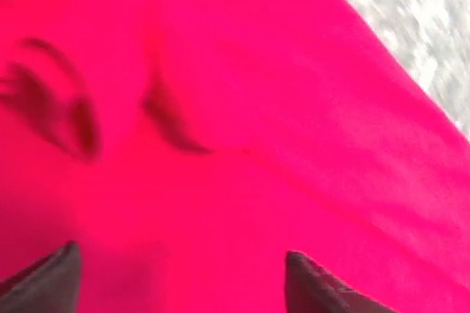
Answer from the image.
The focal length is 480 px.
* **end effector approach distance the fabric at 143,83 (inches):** 2.9
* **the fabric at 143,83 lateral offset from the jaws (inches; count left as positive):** +0.7
